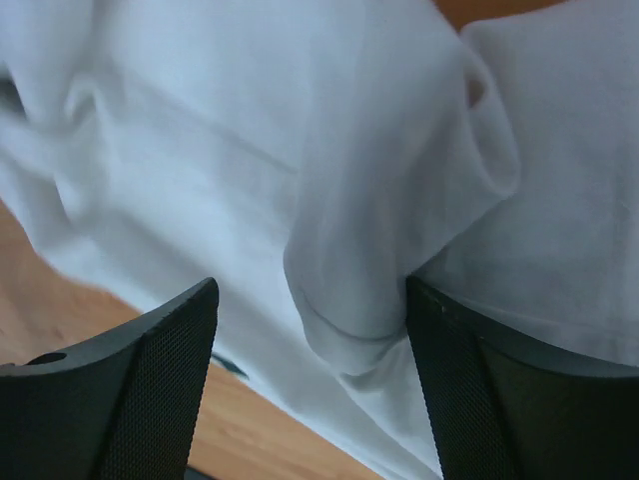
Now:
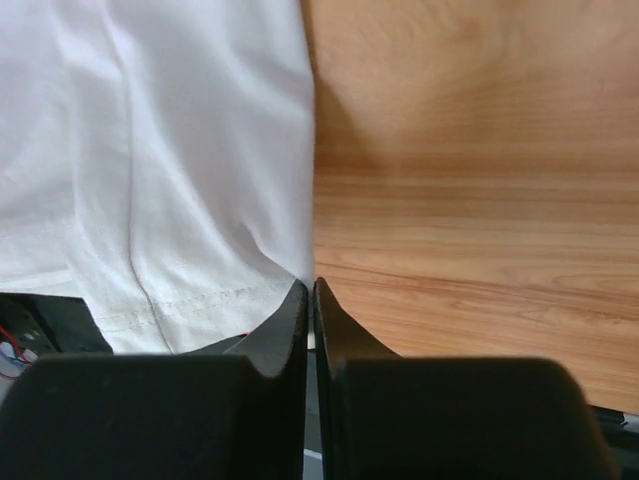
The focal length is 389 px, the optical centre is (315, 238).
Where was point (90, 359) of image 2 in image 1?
on the gripper
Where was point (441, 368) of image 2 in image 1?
on the gripper
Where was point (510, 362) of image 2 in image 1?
on the gripper
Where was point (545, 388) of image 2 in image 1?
on the gripper
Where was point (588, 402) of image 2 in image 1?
on the gripper
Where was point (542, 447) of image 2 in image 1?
on the gripper
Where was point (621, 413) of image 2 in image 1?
out of view
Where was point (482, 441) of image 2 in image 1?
on the gripper
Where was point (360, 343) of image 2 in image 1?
on the gripper
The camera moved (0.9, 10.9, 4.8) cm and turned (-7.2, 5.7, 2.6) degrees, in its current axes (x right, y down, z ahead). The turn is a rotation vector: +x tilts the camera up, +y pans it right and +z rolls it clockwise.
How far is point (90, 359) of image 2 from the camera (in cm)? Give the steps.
Same point in image 1: it moves with the camera, so can't triangulate
Depth by eye ≈ 3.4 cm
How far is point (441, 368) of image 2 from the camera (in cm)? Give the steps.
Same point in image 1: it moves with the camera, so can't triangulate
Depth by eye ≈ 3.3 cm
